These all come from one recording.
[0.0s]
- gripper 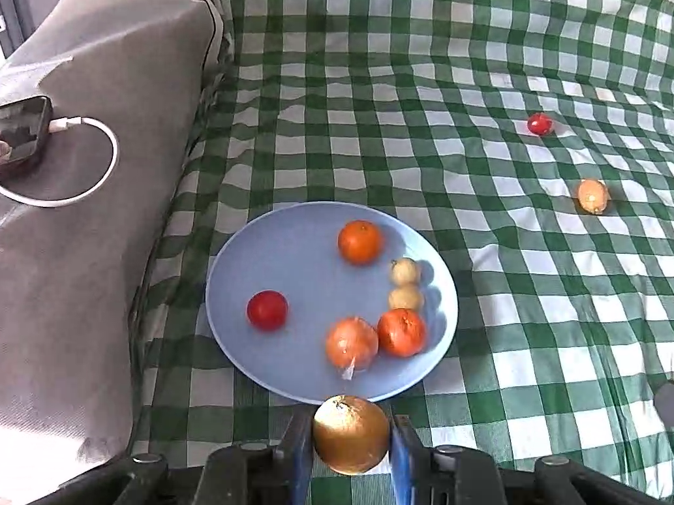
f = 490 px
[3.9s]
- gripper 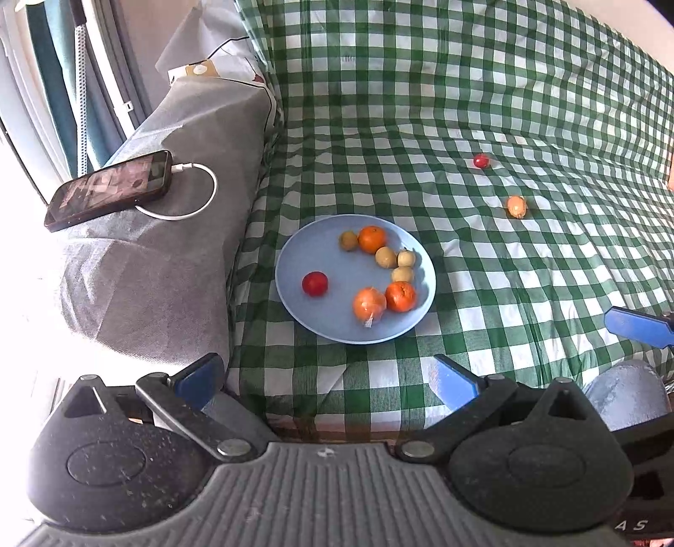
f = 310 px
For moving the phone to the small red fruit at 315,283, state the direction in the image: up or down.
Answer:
down
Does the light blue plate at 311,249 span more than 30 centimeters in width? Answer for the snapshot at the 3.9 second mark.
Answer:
No
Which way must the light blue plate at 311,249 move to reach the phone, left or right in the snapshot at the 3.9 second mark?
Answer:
left
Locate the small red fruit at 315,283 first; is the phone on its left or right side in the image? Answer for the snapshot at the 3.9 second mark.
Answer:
left
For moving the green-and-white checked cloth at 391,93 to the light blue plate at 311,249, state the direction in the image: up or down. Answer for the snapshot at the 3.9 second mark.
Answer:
down
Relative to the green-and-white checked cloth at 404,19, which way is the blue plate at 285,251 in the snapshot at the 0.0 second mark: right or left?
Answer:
left
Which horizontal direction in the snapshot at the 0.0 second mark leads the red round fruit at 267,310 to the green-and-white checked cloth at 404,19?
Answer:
right
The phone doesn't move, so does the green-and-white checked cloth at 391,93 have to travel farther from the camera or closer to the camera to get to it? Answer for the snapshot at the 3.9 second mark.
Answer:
closer
